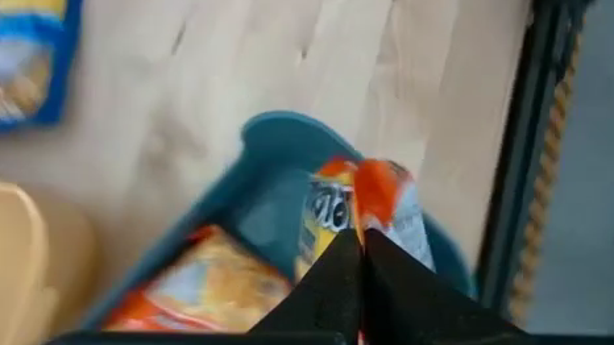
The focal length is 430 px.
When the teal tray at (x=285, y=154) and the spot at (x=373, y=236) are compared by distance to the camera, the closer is the spot at (x=373, y=236).
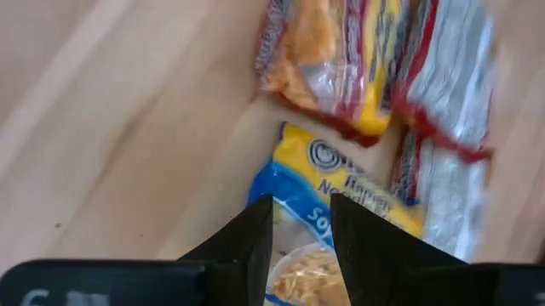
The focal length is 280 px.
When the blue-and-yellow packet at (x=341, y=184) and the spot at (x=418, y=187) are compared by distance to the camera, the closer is the blue-and-yellow packet at (x=341, y=184).
